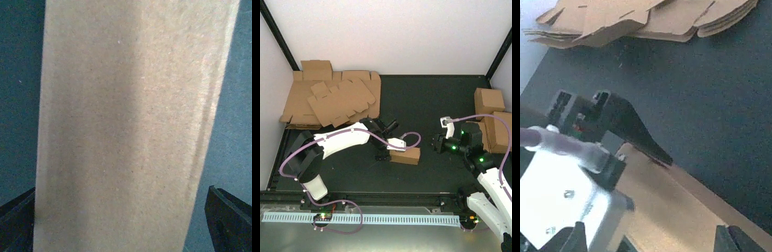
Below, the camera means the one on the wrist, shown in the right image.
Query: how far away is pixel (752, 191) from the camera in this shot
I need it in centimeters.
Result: I'd estimate 31.4 centimeters.
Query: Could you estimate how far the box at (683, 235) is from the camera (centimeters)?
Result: 22.1 centimeters from the camera.
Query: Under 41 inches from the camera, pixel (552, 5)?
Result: Yes.
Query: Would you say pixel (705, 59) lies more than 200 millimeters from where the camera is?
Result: Yes.
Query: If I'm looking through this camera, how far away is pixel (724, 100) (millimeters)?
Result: Roughly 379 millimeters.
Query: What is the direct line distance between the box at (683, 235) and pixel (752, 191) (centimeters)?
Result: roughly 11.7 centimeters
